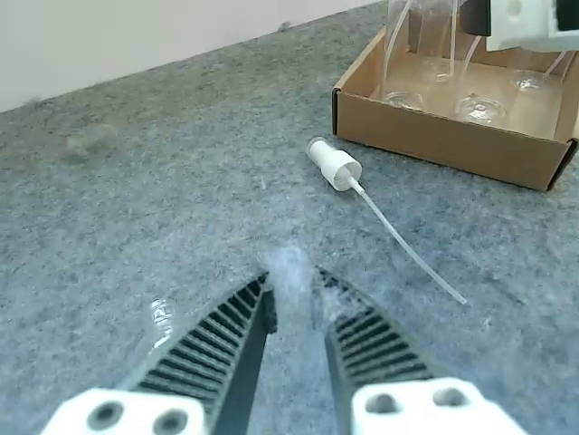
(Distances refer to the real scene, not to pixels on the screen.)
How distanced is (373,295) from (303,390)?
0.06m

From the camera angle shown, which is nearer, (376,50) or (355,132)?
(355,132)

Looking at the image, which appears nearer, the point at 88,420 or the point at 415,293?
the point at 88,420

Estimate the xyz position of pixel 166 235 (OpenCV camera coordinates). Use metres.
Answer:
(-0.080, 0.012, 0.266)

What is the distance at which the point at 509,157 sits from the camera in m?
0.26

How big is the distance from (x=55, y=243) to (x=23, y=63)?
0.21 metres

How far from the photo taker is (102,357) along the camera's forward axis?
0.698ft

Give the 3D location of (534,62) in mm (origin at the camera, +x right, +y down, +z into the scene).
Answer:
(207, -131, 347)

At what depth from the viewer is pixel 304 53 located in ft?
1.37

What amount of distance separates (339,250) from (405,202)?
0.193 ft

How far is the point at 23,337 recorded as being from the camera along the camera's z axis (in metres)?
0.22

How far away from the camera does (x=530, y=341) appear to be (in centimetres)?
19.8

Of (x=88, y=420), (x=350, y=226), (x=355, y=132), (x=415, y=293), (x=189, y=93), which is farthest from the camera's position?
(x=189, y=93)

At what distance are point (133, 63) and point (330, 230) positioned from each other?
296 mm

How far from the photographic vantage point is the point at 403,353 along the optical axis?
93mm

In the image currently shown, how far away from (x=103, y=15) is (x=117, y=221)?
0.733 feet

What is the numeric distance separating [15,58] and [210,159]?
0.725 ft

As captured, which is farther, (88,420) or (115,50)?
(115,50)

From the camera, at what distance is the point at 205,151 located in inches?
12.72

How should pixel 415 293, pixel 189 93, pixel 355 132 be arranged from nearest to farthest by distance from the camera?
pixel 415 293
pixel 355 132
pixel 189 93

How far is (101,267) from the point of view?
0.829 feet

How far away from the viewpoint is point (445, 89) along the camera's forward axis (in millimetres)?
350

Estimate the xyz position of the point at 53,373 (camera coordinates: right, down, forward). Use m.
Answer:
(-0.120, 0.080, 0.209)
